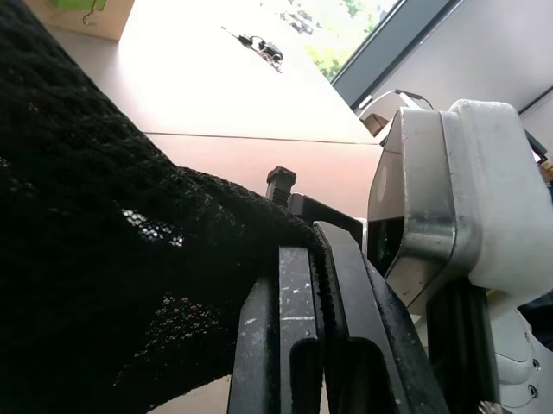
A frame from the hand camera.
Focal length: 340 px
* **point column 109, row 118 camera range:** 7.2 cm.
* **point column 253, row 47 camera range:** 52.3 cm.
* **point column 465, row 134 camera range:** 9.5 cm.
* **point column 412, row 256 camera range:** 8.5 cm.
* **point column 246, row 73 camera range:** 45.1 cm.
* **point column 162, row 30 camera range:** 38.1 cm.
